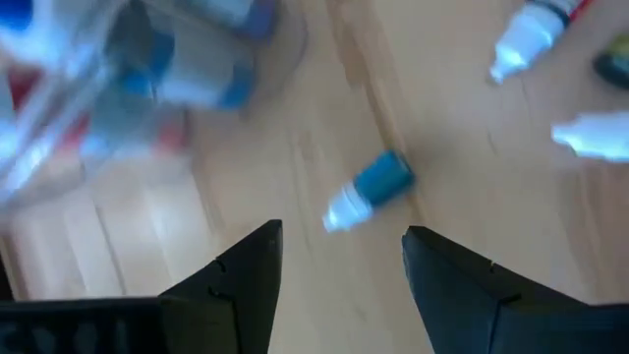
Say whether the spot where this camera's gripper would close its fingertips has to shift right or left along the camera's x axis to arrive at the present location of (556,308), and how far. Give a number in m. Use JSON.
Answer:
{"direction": "right", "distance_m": 0.027}

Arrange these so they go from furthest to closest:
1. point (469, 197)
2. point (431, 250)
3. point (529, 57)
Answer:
point (469, 197), point (529, 57), point (431, 250)

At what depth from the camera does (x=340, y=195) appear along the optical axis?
0.151 m

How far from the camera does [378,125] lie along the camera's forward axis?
155 mm

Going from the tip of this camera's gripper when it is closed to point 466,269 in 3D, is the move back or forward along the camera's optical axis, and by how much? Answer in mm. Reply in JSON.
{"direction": "back", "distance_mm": 38}

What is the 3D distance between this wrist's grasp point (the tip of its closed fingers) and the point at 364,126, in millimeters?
68

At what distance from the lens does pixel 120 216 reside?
0.225 m

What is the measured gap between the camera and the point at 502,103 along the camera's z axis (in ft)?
0.445

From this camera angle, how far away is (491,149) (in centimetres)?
13.9

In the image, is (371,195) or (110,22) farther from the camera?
(371,195)

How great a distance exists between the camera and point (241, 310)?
2.53 inches

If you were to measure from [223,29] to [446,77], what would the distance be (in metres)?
0.108

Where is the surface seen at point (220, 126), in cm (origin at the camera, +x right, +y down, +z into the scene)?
(-5.7, -3.2, 18.8)

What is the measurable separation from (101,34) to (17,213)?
264 mm

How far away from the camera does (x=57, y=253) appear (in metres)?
0.255

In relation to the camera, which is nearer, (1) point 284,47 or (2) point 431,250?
(2) point 431,250

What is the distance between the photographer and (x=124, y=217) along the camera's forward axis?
22.4 cm

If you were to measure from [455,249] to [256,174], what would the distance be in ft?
0.406

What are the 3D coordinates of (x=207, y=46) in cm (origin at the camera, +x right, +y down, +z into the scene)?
(-4.9, -5.9, 14.0)

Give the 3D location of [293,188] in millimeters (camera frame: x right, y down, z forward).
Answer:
(-13, 4, 174)

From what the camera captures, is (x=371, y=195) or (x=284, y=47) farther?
(x=284, y=47)

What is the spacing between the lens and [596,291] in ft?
0.423

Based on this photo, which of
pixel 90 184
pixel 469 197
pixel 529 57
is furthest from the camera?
pixel 90 184

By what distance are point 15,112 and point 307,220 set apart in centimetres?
12.8

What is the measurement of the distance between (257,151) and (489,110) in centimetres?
11.8

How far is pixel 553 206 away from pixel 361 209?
8.0 centimetres

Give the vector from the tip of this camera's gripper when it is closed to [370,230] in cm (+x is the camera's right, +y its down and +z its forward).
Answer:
(1.6, 0.6, 5.1)
